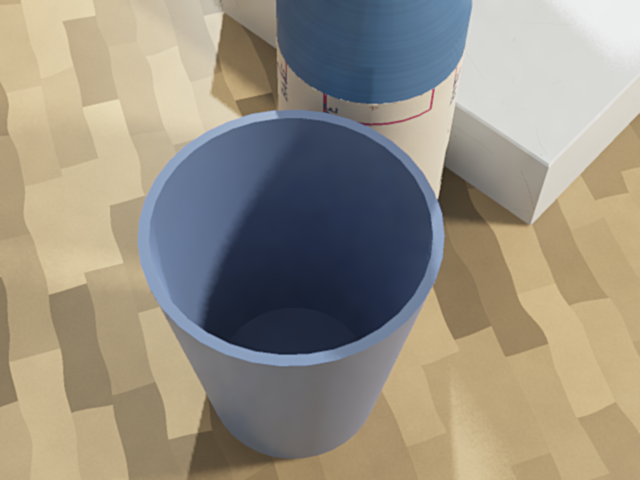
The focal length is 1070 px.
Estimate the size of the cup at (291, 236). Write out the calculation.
Real size ≈ 9.5 cm
Edge pixels: (211, 401), (349, 119)
Apparent size = √((349 − 211)² + (401 − 119)²) = 314 px
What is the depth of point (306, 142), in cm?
31.6
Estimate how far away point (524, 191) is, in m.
0.39
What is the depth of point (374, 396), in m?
0.33
